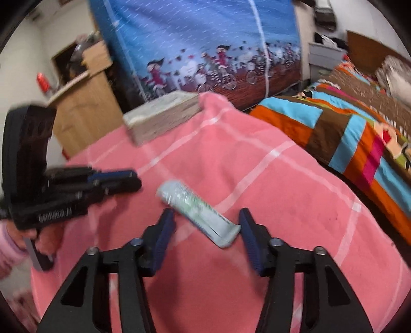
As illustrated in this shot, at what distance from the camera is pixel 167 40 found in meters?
0.484

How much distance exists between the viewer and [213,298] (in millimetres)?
76

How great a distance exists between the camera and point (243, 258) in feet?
0.304

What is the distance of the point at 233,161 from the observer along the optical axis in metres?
0.157

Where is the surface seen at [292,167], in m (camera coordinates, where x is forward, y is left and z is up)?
(0.133, -0.085, 0.003)

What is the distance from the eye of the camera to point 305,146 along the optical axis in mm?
310

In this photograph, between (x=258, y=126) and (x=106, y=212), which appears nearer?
(x=106, y=212)

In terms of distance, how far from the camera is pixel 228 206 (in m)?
0.123

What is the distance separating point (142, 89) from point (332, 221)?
2.427 feet

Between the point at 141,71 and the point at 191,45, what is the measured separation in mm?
257

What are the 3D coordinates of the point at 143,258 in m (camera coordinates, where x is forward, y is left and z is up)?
(0.066, 0.030, -0.044)

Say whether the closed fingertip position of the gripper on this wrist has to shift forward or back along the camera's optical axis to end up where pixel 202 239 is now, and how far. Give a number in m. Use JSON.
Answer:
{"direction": "back", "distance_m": 0.022}

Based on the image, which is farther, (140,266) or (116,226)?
(116,226)

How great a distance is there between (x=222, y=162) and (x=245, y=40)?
883mm

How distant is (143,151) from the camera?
0.206m

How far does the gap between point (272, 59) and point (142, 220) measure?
1.165 m

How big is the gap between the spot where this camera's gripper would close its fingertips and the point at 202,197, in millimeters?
15

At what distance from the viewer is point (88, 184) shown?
11.5 cm

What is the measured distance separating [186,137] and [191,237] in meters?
0.131

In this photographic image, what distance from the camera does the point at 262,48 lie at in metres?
0.703

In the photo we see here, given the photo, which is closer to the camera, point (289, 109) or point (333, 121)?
point (333, 121)

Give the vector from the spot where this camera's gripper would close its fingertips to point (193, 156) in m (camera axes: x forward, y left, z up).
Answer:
(0.044, 0.012, 0.053)

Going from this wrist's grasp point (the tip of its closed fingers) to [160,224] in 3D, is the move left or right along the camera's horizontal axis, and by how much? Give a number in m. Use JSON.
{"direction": "left", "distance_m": 0.028}

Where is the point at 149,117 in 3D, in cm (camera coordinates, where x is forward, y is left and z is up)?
(21.1, 7.8, 7.8)

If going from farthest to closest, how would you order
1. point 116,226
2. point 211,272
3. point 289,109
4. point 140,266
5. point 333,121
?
1. point 289,109
2. point 333,121
3. point 116,226
4. point 211,272
5. point 140,266

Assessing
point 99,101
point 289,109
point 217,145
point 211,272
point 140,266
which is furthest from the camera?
point 99,101
